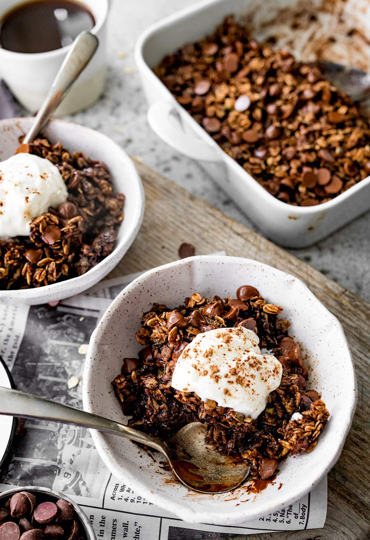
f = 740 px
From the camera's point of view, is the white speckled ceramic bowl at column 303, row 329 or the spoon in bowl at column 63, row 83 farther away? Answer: The spoon in bowl is the farther one.
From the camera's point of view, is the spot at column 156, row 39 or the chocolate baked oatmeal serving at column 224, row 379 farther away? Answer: The spot at column 156, row 39 is the farther one.
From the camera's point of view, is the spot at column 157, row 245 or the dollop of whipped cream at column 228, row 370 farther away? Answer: The spot at column 157, row 245 is the farther one.
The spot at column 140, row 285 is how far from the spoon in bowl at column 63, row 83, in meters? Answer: About 0.169 meters.
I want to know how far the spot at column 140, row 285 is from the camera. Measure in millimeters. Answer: It's roughly 447 millimeters from the lens.
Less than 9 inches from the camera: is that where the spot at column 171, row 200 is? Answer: No
